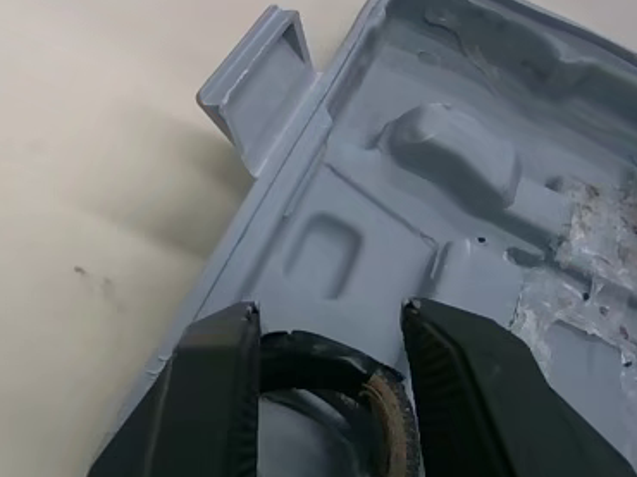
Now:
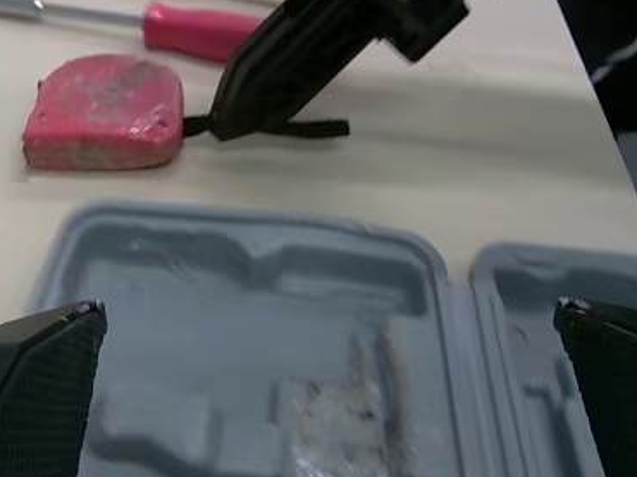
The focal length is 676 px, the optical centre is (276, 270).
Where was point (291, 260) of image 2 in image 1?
[587, 82]
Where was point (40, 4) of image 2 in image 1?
out of view
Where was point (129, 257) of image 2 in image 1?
[436, 22]
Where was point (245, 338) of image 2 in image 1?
[533, 128]
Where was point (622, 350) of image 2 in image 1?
on the gripper
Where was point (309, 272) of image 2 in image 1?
[600, 100]
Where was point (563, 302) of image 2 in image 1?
on the gripper
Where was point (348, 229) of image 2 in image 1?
out of view
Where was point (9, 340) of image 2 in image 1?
on the gripper
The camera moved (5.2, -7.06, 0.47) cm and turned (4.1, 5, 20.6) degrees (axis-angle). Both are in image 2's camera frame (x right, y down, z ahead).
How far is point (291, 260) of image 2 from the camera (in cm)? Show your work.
Match in image 1: (587, 82)
Lens distortion: too large to triangulate
Depth ≈ 22.1 cm
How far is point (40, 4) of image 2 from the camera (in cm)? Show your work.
Match in image 1: out of view, so can't triangulate
Depth ≈ 33.4 cm
